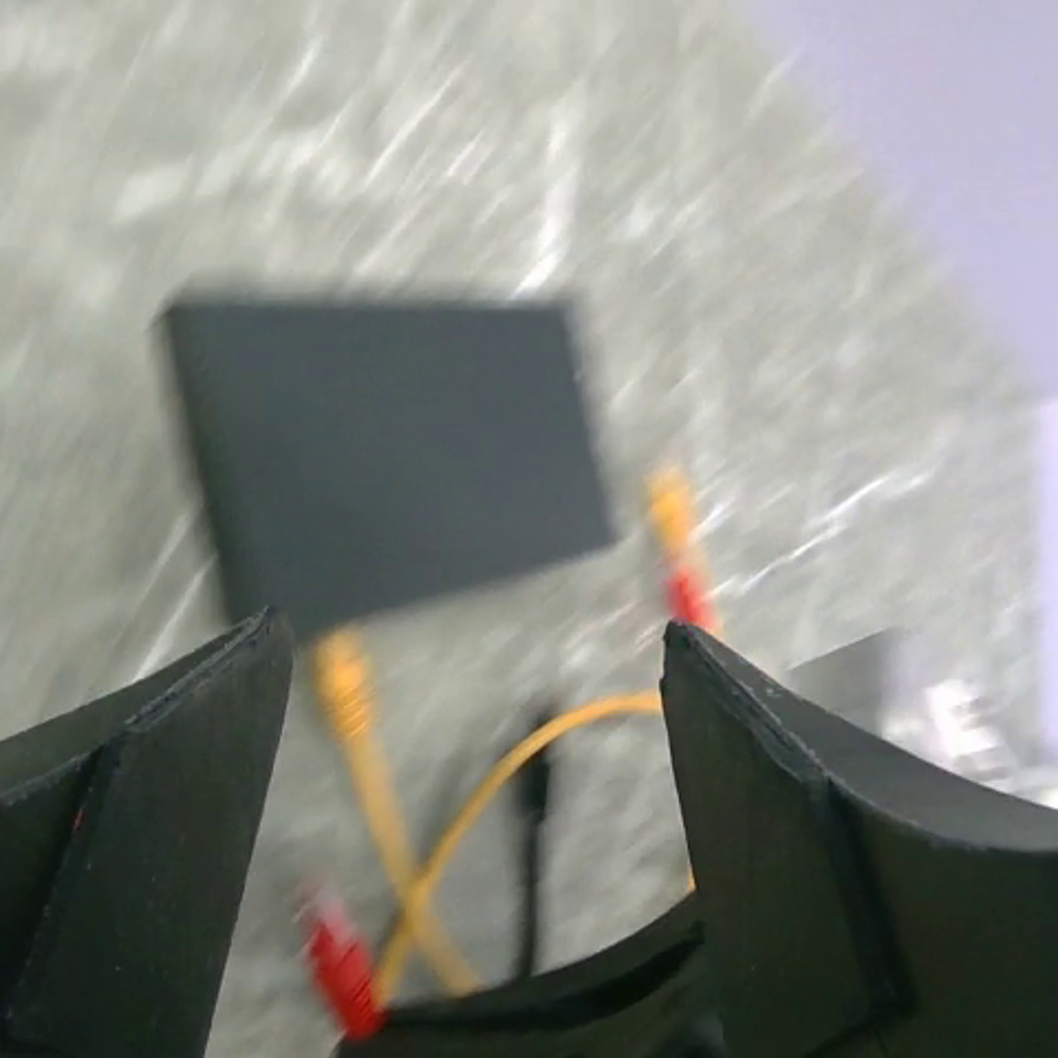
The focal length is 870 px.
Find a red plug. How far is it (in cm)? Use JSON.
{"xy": [342, 968], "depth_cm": 21.9}
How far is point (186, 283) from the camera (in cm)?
25.8
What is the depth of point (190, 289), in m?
0.26
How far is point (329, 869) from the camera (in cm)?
26.6
